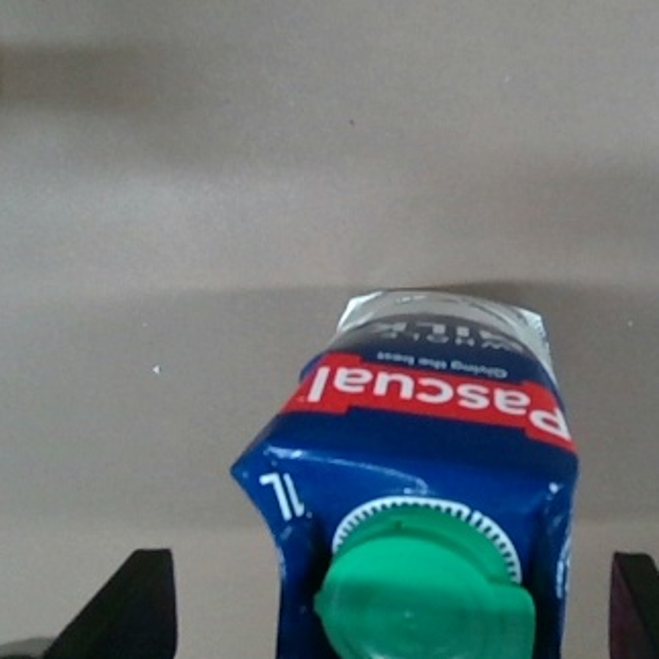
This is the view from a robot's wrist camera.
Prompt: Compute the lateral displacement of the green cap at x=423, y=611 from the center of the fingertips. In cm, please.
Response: right by 0.8 cm

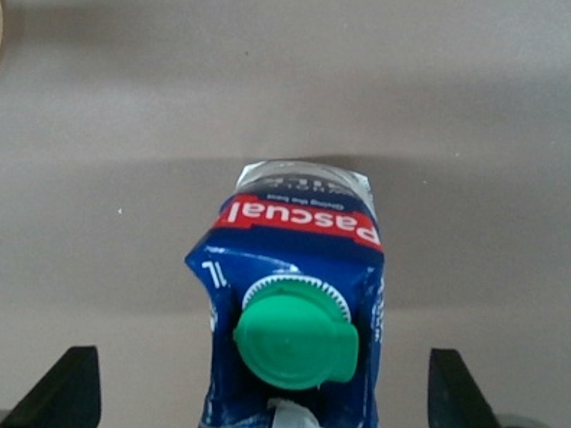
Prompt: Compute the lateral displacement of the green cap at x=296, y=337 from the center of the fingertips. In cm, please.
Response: right by 1.0 cm

